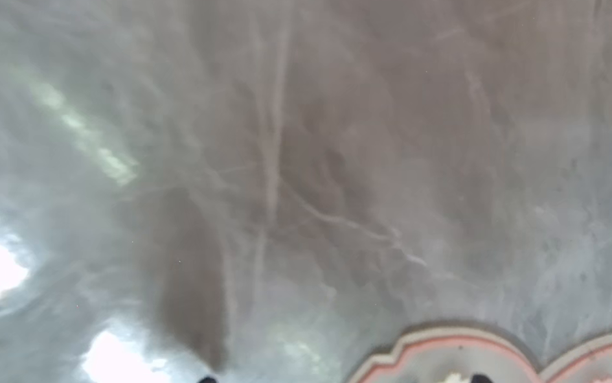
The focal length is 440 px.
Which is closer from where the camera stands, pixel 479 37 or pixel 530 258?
pixel 479 37

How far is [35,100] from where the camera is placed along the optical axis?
85 mm

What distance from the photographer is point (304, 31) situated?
0.086 meters

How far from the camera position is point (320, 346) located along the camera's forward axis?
11.0cm

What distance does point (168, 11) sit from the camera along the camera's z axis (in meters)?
0.082

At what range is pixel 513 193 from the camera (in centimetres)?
10.4

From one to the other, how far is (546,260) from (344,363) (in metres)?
0.059

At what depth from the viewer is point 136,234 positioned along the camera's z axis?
0.095 metres

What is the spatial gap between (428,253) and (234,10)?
68 millimetres

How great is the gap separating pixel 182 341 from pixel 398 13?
83 mm

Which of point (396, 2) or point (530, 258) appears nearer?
point (396, 2)

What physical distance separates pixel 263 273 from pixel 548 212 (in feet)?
0.239

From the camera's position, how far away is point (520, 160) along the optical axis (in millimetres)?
102

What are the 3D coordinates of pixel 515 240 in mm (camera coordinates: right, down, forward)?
(54, 12, 109)

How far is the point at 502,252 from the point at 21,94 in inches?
4.33

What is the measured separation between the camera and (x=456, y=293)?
0.365 feet

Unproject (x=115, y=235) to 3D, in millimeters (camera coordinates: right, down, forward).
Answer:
(-39, 8, 95)

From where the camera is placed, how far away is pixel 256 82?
8.8cm

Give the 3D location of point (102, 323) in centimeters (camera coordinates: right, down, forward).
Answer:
(-4.3, 2.6, 10.1)

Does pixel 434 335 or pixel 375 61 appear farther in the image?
pixel 434 335

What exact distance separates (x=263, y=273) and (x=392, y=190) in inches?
1.35
